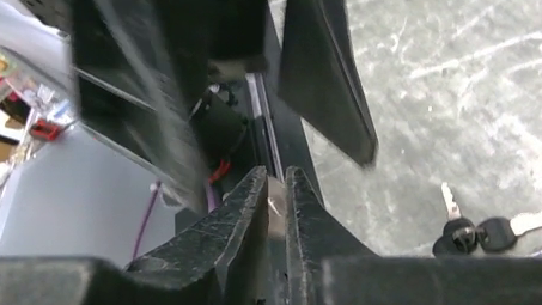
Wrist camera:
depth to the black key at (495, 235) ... 12.0 inches
